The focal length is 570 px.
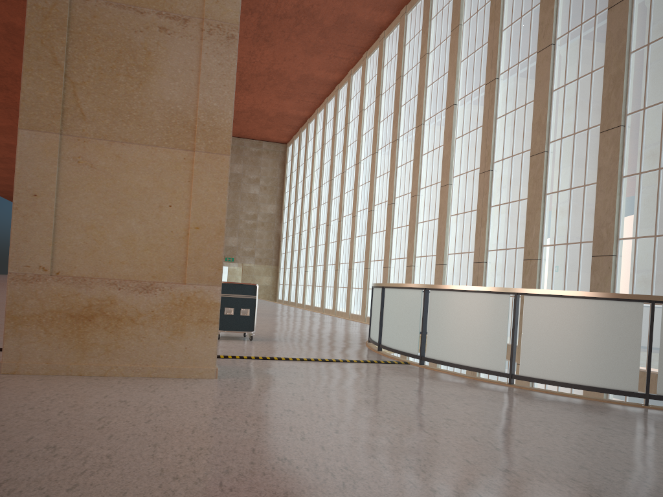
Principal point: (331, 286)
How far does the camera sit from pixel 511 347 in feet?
34.0

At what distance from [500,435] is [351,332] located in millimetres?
14590

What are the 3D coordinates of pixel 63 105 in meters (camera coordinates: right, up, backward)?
(-3.93, 2.64, -8.40)

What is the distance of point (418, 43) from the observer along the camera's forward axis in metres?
29.6

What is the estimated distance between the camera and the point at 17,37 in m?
39.3

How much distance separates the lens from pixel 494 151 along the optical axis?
2174 centimetres

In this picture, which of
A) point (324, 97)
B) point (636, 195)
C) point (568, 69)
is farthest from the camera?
point (324, 97)

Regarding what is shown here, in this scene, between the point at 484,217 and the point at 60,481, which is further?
the point at 484,217

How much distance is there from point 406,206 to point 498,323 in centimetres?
1972

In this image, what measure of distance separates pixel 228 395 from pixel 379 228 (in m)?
26.6

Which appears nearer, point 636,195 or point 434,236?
point 636,195

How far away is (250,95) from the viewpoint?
48.2 meters

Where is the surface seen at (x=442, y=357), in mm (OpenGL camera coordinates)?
(2279, -1468, -11761)

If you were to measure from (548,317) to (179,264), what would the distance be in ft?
20.6

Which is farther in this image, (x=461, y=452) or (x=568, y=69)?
(x=568, y=69)

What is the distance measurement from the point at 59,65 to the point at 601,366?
960 centimetres

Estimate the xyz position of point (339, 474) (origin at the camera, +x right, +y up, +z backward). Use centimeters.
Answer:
(7, -156, -473)

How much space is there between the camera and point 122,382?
26.7 feet

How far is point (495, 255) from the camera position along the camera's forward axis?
2126 centimetres

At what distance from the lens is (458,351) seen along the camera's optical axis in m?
11.4

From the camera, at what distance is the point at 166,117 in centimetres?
879

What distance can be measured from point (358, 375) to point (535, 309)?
335 cm

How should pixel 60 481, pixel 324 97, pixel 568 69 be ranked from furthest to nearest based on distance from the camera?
pixel 324 97 > pixel 568 69 > pixel 60 481
